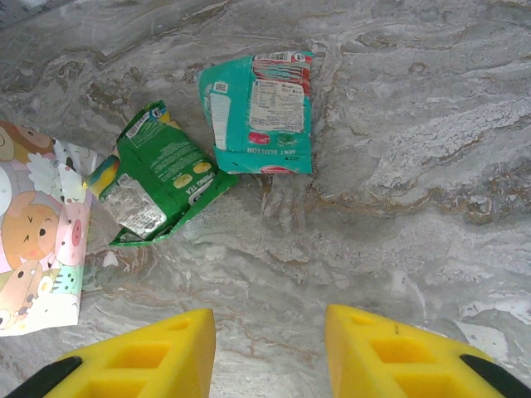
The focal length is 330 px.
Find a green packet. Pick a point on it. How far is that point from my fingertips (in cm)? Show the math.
Where the fingertips would meet: at (270, 322), depth: about 9.3 cm
Green packet: at (158, 180), depth: about 31.2 cm
Ahead = object depth - fingertip depth = 31.2 - 9.3 = 21.9 cm
Right of the fingertips: about -10.6 cm
Down from the fingertips: about -5.4 cm
Distance = sqrt(ahead^2 + right^2 + down^2) = sqrt(21.9^2 + (-10.6)^2 + (-5.4)^2) = 24.9 cm
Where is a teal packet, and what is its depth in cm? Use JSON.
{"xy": [255, 95], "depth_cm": 30.0}
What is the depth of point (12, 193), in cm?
27.9
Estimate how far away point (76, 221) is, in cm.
34.8
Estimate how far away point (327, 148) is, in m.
0.31
